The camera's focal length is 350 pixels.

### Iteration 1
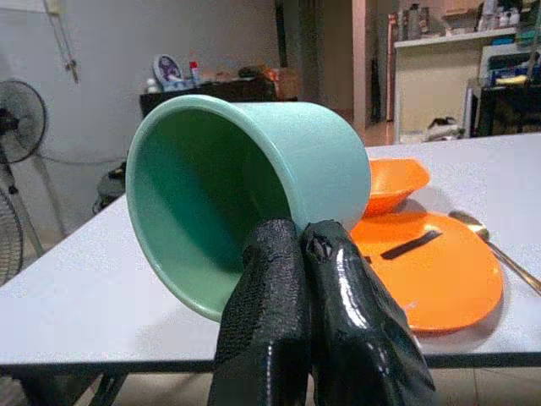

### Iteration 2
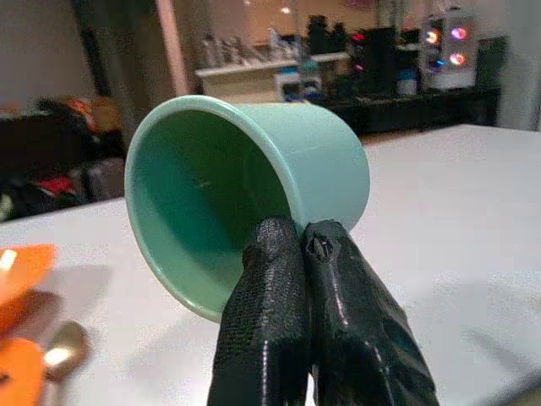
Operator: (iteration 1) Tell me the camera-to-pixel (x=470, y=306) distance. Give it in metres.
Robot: Pixel (x=470, y=306) lies at roughly 0.329 m from the camera.
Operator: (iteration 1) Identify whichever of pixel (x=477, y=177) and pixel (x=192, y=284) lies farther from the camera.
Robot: Between pixel (x=477, y=177) and pixel (x=192, y=284), the object deeper in the scene is pixel (x=477, y=177).
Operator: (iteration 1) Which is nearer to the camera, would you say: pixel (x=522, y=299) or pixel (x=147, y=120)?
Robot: Comparing how far pixel (x=522, y=299) and pixel (x=147, y=120) are from the camera, the nearer is pixel (x=147, y=120).
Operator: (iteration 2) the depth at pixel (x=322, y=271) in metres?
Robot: Measured from the camera, pixel (x=322, y=271) is 0.070 m away.
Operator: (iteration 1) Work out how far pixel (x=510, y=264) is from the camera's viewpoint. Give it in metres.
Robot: The z-distance from the camera to pixel (x=510, y=264) is 0.381 m.
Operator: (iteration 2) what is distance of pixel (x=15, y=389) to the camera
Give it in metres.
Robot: From the lens, pixel (x=15, y=389) is about 0.265 m away.
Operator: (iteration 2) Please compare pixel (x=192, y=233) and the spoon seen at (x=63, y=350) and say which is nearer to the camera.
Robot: Pixel (x=192, y=233) and the spoon seen at (x=63, y=350) differ in depth, and the closer of them is pixel (x=192, y=233).
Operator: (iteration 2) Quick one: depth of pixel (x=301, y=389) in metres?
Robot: The distance from the camera to pixel (x=301, y=389) is 0.061 m.
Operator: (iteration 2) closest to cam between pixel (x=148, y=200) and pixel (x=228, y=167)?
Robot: Of pixel (x=148, y=200) and pixel (x=228, y=167), nearest the camera position is pixel (x=148, y=200).
